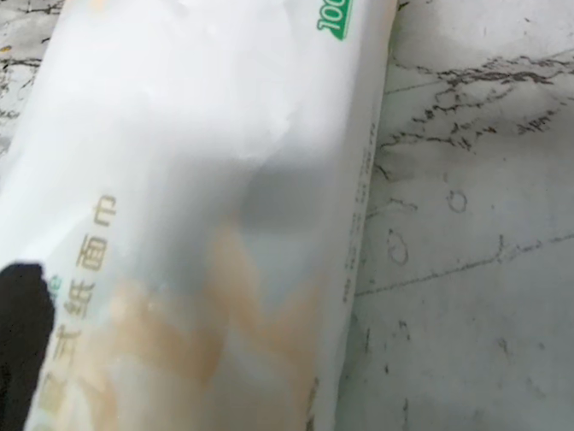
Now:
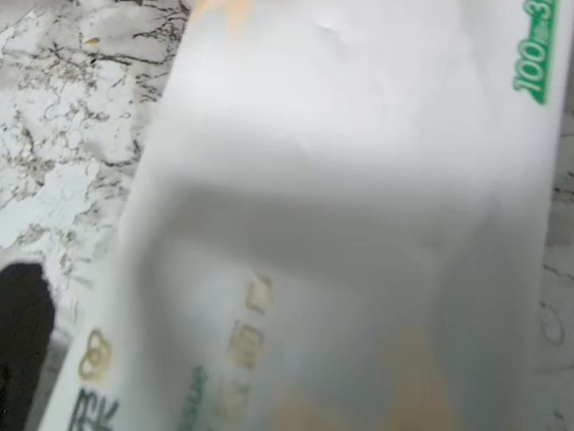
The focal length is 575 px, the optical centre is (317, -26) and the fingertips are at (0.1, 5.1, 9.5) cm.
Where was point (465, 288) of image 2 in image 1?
[270, 189]
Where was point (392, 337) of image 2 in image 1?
[210, 231]
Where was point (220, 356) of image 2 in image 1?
[71, 264]
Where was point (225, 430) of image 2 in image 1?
[73, 322]
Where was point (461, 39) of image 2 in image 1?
out of view
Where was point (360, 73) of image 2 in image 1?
[195, 29]
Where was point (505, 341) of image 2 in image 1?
[302, 227]
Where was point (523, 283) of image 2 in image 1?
[321, 184]
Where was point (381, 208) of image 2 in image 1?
[206, 132]
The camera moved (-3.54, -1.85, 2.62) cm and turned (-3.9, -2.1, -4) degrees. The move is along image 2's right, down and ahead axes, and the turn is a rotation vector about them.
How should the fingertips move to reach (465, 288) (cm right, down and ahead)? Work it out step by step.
In image 1: (270, 189)
Lens distortion: small
Without the rotation = (270, 189) rotated by (3.9, 2.1, 4) degrees = (279, 142)
Disparity in x = 279 - 465 = -186 px
Pixels from centre = 279 - 317 = -38 px
Depth = (focal length * move right - pixels from centre * move ahead) / disparity = (575 * (-3.54) - (-38) * 2.62) / (-186) = (-2035.5 - (-99.56)) / (-186) = -1935.94 / (-186) = 10.4 cm
Right of the camera ≈ 2.7 cm
Down from the camera ≈ 5.3 cm
Offset = (right, down, depth) - fingertips = (2.7, 5.3, 10.4) - (0.1, 5.1, 9.5) = (2.6, 0.2, 0.9) cm
If I closed now, would that point be between the fingertips? maybe
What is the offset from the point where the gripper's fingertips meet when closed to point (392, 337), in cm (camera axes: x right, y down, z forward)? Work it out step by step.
In image 1: (210, 231)
Lens distortion: small
Without the rotation = (210, 231) rotated by (3.9, 2.1, 4) degrees = (219, 177)
Disparity in x = 219 - 392 = -173 px
Pixels from centre = 219 - 317 = -98 px
Depth = (focal length * move right - pixels from centre * move ahead) / disparity = (575 * (-3.54) - (-98) * 2.62) / (-173) = (-2035.5 - (-256.76)) / (-173) = -1778.74 / (-173) = 10.3 cm
Right of the camera ≈ 1.4 cm
Down from the camera ≈ 6.1 cm
Offset = (right, down, depth) - fingertips = (1.4, 6.1, 10.3) - (0.1, 5.1, 9.5) = (1.3, 1.0, 0.8) cm
If I closed now, would that point be between the fingertips? maybe
